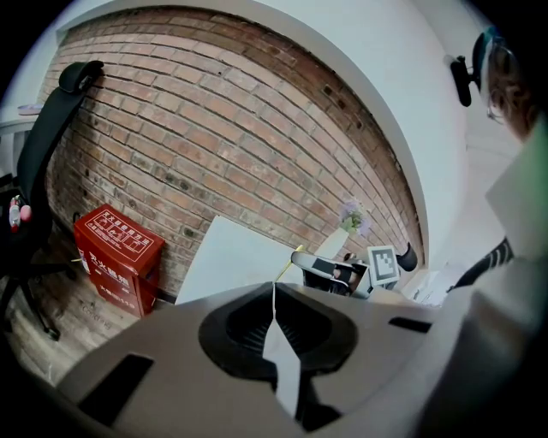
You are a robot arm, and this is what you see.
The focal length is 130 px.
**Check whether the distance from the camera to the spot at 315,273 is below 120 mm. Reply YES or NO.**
NO

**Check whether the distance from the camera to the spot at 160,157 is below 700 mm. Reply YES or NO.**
YES

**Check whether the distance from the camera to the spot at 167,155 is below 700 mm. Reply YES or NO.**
YES

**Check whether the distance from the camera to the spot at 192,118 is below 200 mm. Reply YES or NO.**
NO

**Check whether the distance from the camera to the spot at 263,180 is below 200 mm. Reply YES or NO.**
NO

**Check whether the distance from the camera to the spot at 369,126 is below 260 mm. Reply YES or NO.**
NO

